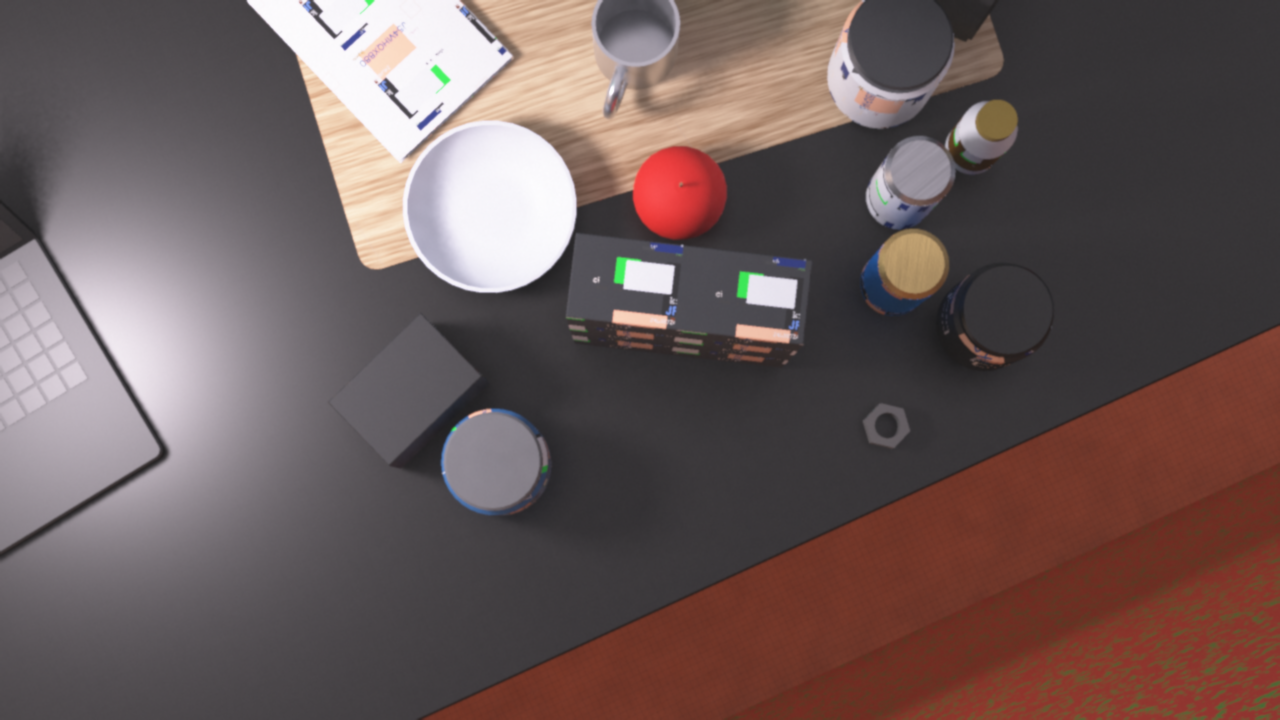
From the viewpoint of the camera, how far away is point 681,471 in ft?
5.548

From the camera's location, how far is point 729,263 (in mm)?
1482

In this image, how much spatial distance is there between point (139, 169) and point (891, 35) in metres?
0.616

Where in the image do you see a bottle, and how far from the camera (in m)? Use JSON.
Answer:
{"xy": [982, 136], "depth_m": 1.600}

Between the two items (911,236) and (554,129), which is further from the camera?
(554,129)

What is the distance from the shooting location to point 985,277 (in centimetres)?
158.6

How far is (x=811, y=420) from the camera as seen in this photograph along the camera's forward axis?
169.4 centimetres

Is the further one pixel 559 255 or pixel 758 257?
pixel 559 255

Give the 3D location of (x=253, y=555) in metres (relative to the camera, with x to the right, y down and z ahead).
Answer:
(-0.309, 0.156, 1.685)

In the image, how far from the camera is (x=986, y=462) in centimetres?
255.2

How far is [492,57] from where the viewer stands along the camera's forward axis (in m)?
1.703

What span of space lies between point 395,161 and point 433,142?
0.174 ft

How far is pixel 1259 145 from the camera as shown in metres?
1.713

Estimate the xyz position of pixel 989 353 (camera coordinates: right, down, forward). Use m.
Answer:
(0.264, -0.005, 1.588)

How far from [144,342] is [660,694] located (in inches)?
40.24

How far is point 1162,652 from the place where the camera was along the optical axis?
1611 mm

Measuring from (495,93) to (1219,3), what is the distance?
0.596m

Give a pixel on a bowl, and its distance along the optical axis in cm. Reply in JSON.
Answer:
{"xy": [489, 206], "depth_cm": 170.1}
